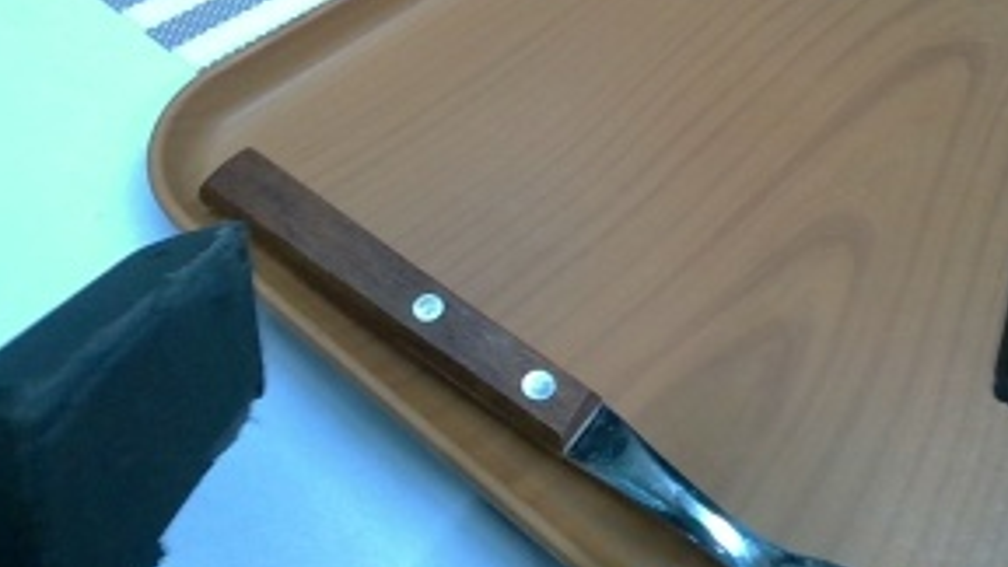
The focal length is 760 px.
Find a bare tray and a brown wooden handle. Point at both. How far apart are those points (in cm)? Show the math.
Bare tray: pixel (852, 33), depth ≈ 24.5 cm
Brown wooden handle: pixel (362, 274), depth ≈ 15.7 cm
Difference across the image ≈ 15.2 cm
Depth difference = 24.5 − 15.7 = 8.8 cm
Distance = √(difference across the image² + depth difference²) = √(15.2² + 8.8²) = 17.6 cm
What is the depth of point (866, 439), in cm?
15.8
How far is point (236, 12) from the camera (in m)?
0.220
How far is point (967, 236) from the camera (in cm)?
19.7
